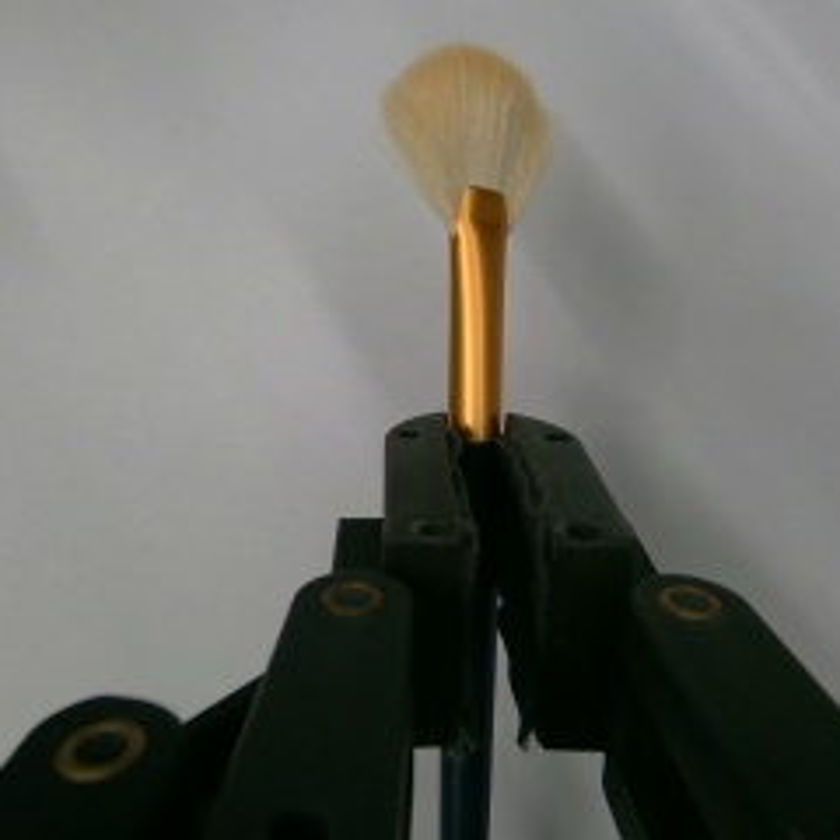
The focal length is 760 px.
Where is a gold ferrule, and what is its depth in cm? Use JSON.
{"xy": [477, 236], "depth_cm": 8.9}
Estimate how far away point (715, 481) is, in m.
0.136
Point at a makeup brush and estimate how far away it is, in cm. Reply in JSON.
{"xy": [463, 113], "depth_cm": 9.1}
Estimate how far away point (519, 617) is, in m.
0.080
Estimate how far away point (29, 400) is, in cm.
16.1
